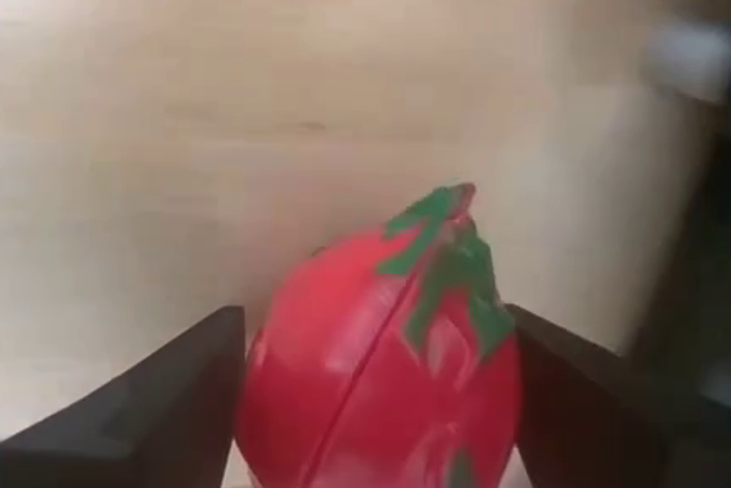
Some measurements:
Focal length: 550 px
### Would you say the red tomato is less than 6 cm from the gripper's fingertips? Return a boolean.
true

